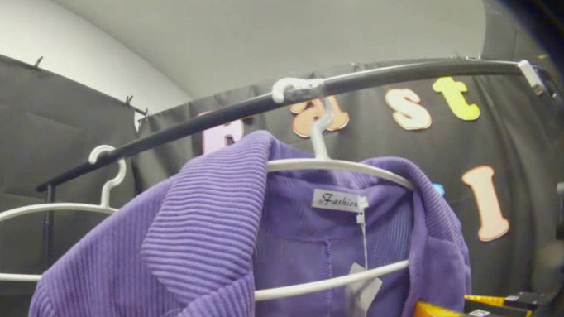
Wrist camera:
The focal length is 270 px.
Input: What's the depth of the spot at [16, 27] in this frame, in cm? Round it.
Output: 85
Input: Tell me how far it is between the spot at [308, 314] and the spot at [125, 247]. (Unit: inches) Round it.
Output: 6
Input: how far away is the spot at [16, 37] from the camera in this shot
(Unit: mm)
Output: 853
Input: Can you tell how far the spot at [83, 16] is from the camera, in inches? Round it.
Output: 64
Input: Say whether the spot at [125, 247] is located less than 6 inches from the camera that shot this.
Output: yep
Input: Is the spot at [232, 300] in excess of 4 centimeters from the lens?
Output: yep
